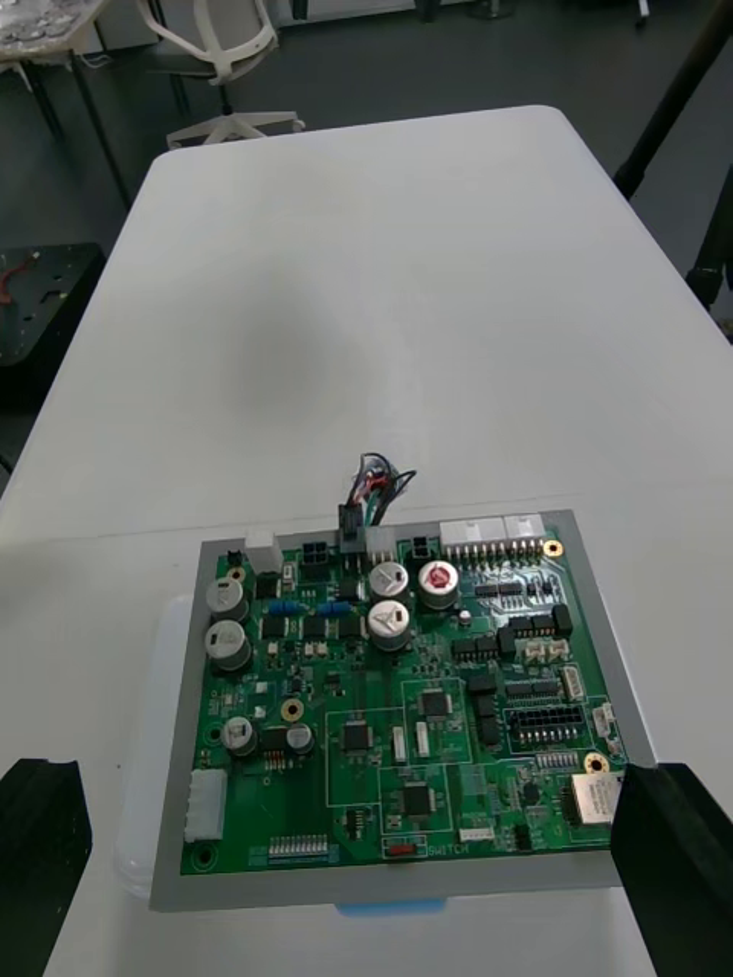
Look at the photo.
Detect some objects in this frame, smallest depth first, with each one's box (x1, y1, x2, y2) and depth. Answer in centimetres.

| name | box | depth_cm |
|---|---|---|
| green circuit board | [182, 527, 626, 875] | 24.1 |
| white office chair | [137, 0, 305, 150] | 257.2 |

